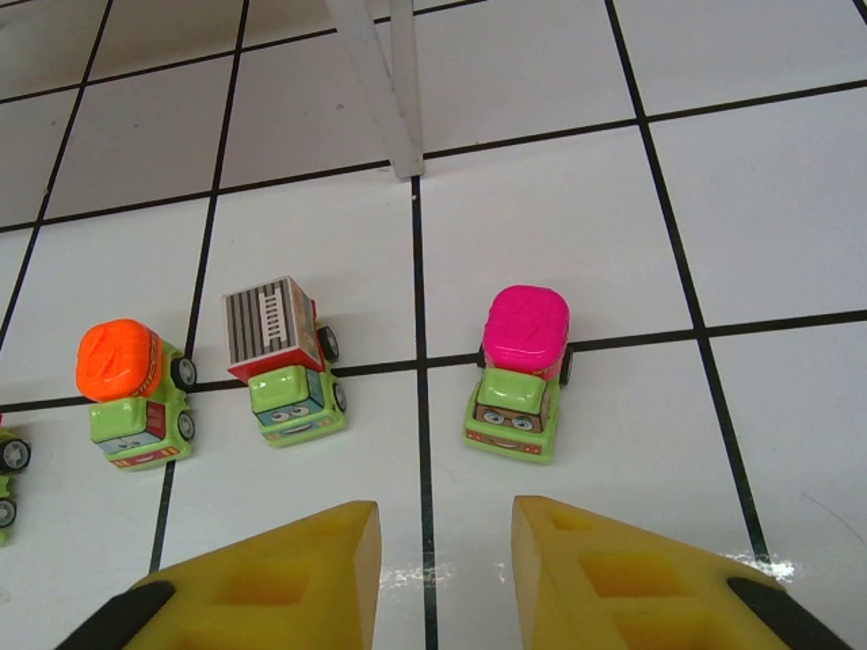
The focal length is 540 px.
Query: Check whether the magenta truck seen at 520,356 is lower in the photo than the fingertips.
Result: No.
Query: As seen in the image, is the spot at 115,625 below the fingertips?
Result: Yes.
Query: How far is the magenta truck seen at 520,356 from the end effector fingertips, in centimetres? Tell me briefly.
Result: 8 cm, roughly.
